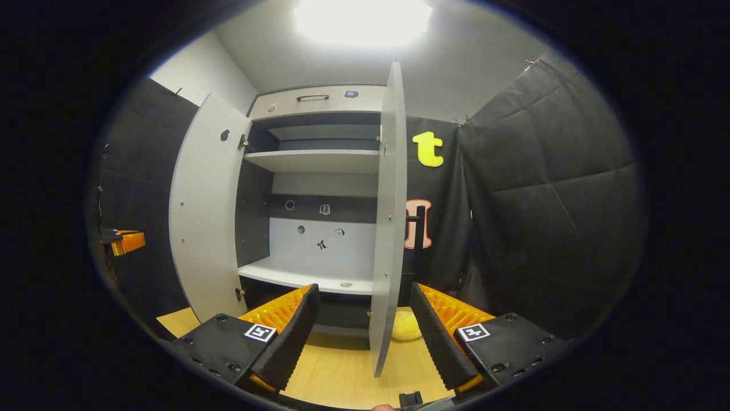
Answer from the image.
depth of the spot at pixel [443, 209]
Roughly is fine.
113 cm

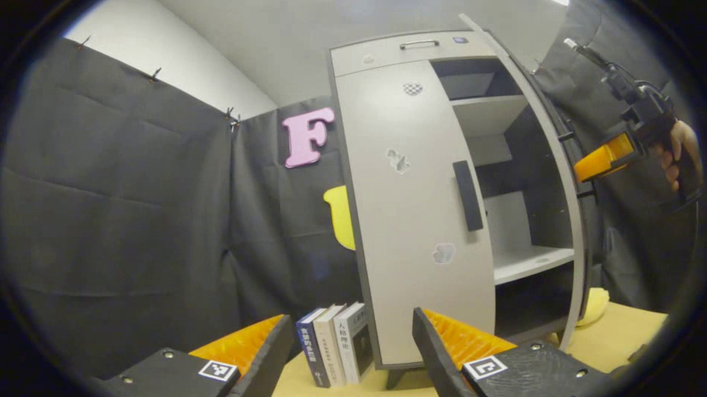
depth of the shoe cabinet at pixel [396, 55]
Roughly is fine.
53 cm

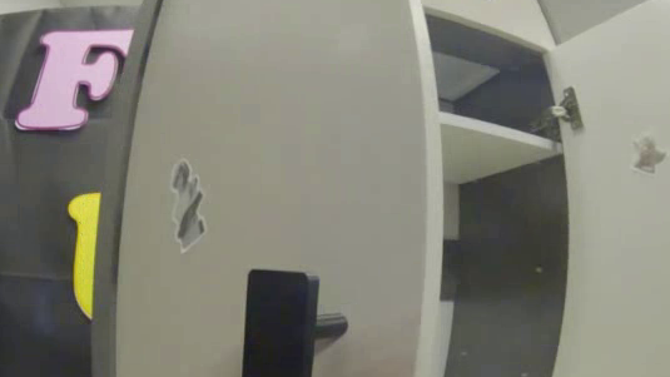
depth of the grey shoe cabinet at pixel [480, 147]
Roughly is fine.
30 cm

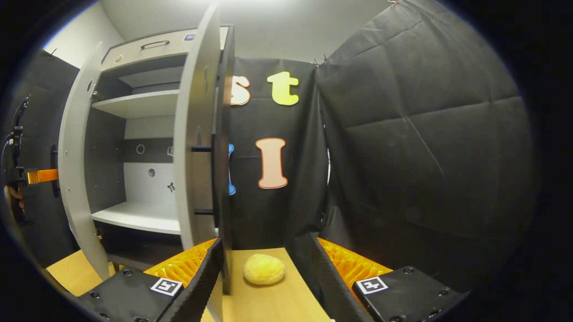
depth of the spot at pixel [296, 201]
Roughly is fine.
112 cm

